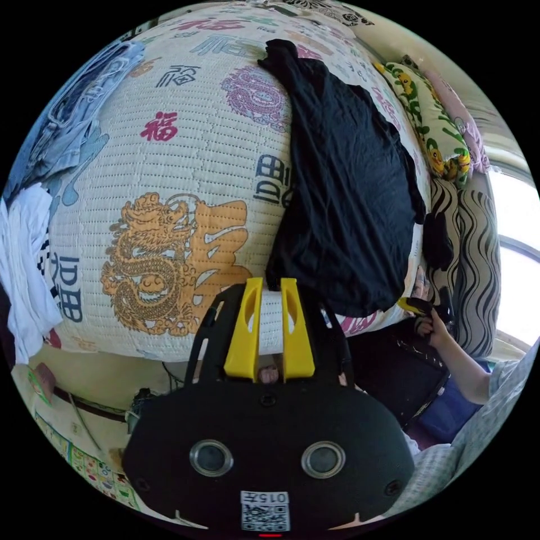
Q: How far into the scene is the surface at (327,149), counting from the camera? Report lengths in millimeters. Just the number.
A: 202
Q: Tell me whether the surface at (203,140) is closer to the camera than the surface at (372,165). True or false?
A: true
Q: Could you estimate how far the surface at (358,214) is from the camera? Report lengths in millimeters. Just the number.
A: 269
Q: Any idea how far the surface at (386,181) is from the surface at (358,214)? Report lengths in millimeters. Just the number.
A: 185
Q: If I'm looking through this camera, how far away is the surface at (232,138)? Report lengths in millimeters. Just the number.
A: 155
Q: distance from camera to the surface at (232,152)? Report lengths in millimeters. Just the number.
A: 162
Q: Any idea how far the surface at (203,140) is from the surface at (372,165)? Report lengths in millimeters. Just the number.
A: 360
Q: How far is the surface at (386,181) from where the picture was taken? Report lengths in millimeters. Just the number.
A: 306
